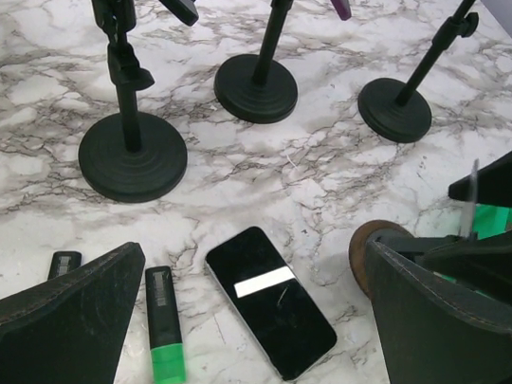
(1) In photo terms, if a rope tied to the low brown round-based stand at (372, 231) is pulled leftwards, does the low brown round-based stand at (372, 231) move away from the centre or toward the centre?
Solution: Toward the centre.
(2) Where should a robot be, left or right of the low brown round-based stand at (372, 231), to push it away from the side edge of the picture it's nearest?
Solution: Right.
